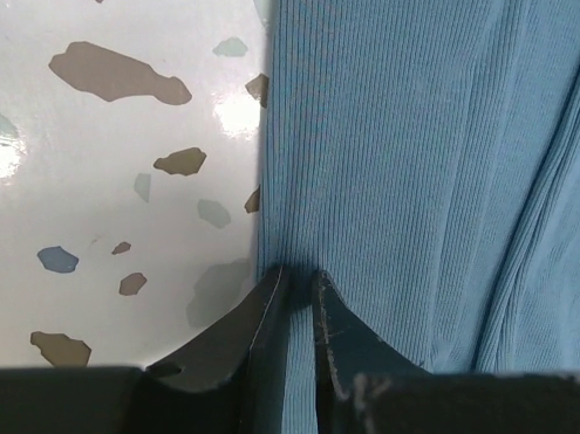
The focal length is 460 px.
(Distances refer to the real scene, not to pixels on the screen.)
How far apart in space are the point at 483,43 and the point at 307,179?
0.07 metres

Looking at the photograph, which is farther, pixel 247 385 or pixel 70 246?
pixel 70 246

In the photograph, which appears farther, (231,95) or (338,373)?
(231,95)

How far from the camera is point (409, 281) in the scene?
17.4 cm

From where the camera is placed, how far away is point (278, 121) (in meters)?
0.13

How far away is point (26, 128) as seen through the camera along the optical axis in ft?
0.36

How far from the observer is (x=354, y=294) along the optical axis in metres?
0.17

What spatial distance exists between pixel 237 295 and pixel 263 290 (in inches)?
1.35

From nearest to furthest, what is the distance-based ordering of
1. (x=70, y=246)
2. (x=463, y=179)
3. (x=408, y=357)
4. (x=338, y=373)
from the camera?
1. (x=338, y=373)
2. (x=70, y=246)
3. (x=463, y=179)
4. (x=408, y=357)

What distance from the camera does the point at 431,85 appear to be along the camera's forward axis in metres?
0.14

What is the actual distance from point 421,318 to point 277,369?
0.09 m

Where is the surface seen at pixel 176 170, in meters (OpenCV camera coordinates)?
(-0.031, -0.013, 0.127)

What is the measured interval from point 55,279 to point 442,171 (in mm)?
125

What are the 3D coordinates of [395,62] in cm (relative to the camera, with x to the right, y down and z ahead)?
(3.2, -4.7, 13.6)

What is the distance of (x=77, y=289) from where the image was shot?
0.13m

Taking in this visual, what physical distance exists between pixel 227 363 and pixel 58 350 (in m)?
0.09

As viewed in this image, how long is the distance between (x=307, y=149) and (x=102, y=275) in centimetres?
6.9

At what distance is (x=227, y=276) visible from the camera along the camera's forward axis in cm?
14.7

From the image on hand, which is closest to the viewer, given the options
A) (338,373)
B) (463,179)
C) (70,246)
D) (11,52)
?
(338,373)

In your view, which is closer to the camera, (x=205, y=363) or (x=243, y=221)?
(x=205, y=363)

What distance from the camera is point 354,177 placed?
0.15 m

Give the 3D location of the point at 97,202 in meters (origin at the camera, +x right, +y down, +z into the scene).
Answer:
(-0.050, -0.004, 0.124)

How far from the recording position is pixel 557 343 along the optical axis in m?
0.23
